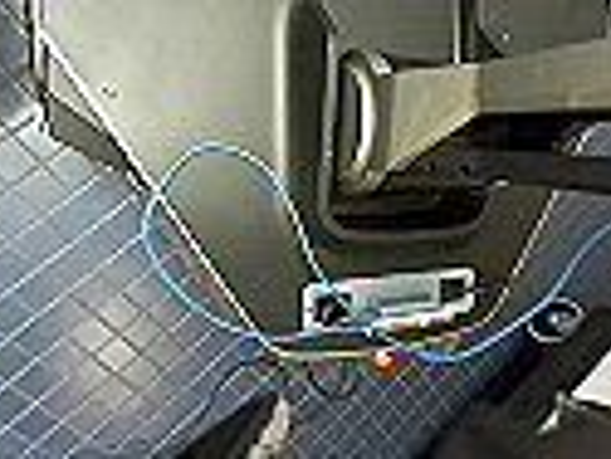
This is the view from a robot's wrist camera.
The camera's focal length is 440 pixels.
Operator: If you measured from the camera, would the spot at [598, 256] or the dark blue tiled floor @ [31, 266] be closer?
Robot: the dark blue tiled floor @ [31, 266]
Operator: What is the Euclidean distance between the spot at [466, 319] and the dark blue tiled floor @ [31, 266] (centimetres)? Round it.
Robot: 59 cm
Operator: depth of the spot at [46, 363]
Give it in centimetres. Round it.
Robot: 67 cm
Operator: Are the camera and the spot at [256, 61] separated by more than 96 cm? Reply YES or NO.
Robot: NO
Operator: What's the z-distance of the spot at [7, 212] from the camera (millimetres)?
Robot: 609 mm
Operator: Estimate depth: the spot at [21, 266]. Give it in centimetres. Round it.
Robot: 63 cm
